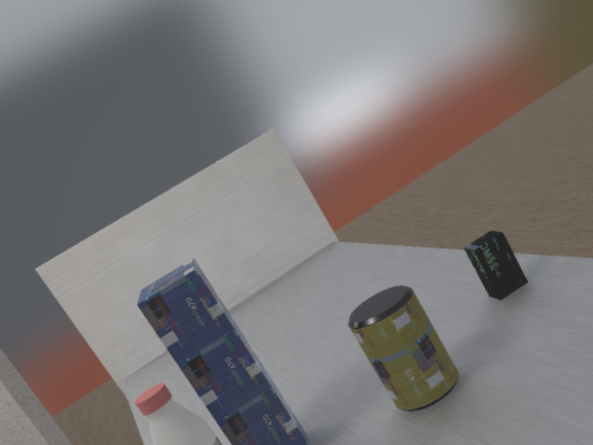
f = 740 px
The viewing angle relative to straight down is 81 deg.
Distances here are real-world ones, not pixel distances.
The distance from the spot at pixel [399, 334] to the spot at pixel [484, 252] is 20.8 cm.
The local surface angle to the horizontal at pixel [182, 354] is 90 deg.
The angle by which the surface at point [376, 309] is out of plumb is 89 deg.
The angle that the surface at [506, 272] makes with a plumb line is 0 deg.
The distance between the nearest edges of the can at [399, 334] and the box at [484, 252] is 13.7 cm.
